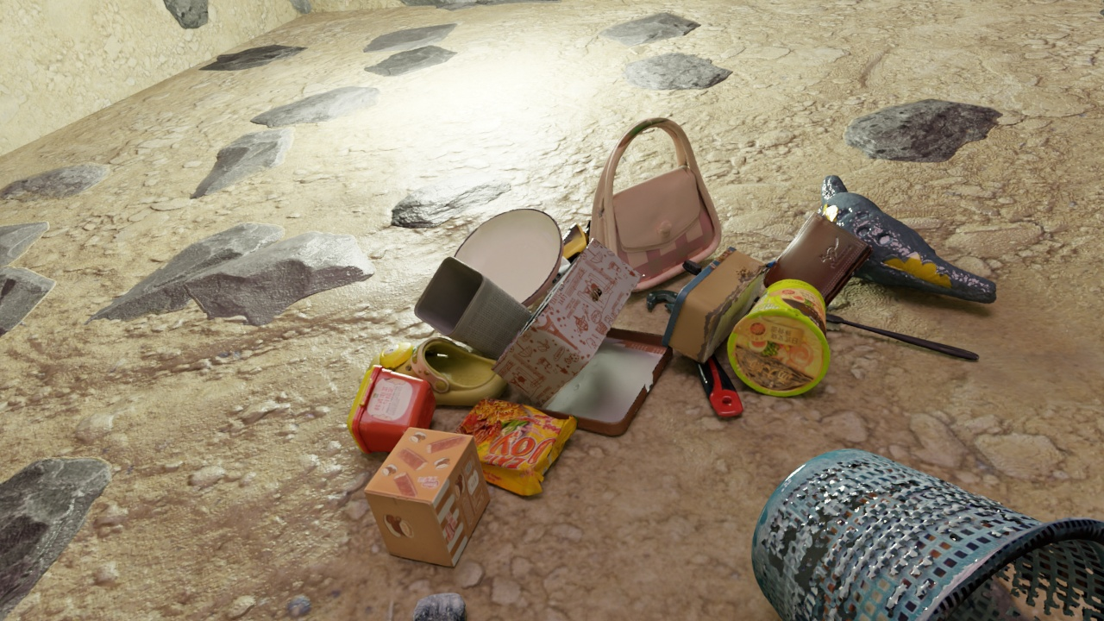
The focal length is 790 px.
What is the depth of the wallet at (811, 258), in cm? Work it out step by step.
Edges: (822, 214), (767, 286)
Real size across the view ≈ 11.9 cm
Size in the image = sqrt((822 - 767)^2 + (286 - 214)^2) = 91 px
Distance = focal length * real size / size in the image = 790 * 11.9 / 91 = 103.3 cm
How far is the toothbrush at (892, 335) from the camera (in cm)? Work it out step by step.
Edges: (826, 318), (978, 358)
Real size across the view ≈ 19.1 cm
Size in the image = sqrt((978 - 826)^2 + (358 - 318)^2) = 157 px
Distance = focal length * real size / size in the image = 790 * 19.1 / 157 = 96.1 cm
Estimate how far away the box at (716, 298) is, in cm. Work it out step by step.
Edges: (750, 256), (673, 349)
Real size across the view ≈ 15.0 cm
Size in the image = sqrt((750 - 673)^2 + (349 - 256)^2) = 121 px
Distance = focal length * real size / size in the image = 790 * 15.0 / 121 = 97.9 cm
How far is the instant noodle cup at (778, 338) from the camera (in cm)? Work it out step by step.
Edges: (780, 280), (780, 397)
Real size across the view ≈ 13.7 cm
Size in the image = 397 - 280 = 117 px
Distance = focal length * real size / size in the image = 790 * 13.7 / 117 = 92.5 cm
